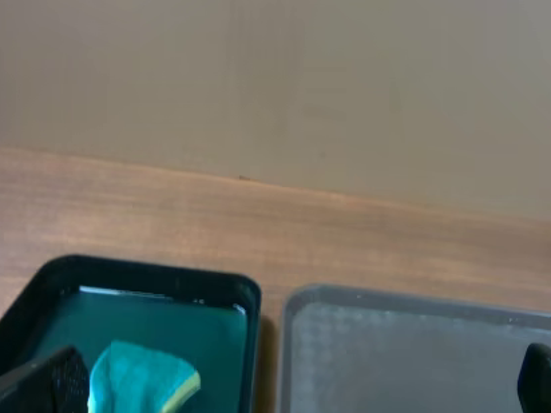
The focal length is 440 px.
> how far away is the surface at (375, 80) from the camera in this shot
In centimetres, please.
55.0cm
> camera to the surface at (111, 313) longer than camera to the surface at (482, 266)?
no
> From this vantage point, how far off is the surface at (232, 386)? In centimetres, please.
33.9cm
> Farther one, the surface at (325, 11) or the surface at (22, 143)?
the surface at (22, 143)
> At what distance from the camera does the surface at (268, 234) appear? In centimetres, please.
53.2cm
